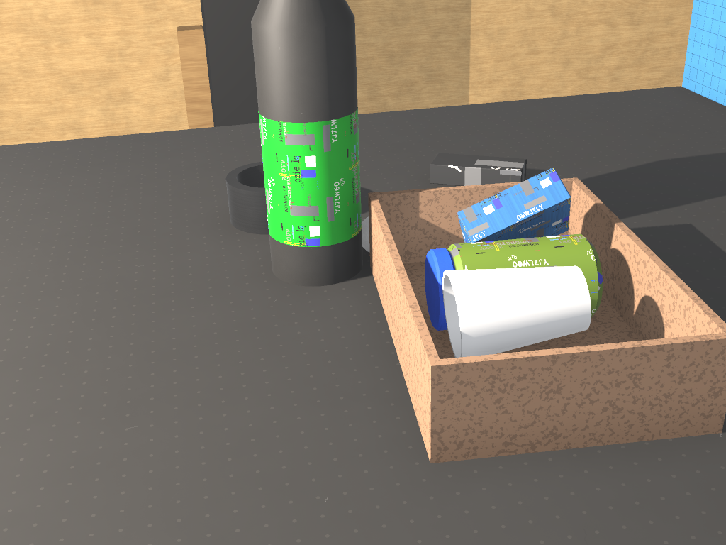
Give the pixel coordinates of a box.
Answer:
(520, 211)

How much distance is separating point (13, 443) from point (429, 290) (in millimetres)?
334

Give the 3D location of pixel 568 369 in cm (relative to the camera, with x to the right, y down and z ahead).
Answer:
(12.9, 6.1, 54.3)

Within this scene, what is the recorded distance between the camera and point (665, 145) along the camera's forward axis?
112.5 centimetres

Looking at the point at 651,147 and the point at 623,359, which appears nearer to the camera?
the point at 623,359

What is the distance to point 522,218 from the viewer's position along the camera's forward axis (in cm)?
69.2

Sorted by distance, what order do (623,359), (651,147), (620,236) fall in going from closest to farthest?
1. (623,359)
2. (620,236)
3. (651,147)

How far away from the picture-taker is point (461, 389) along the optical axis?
0.54 metres

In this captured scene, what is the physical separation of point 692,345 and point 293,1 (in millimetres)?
402

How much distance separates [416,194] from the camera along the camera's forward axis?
31.32 inches

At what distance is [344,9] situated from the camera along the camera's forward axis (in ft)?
2.33

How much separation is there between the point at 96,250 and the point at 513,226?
1.427 ft

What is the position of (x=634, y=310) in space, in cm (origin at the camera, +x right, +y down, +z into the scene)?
(21.8, 3.0, 69.1)

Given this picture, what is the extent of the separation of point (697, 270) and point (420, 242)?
258mm

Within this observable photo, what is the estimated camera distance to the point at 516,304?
60.5 cm

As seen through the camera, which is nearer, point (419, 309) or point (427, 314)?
point (419, 309)

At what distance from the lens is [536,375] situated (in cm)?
54.2

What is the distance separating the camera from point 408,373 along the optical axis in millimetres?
632
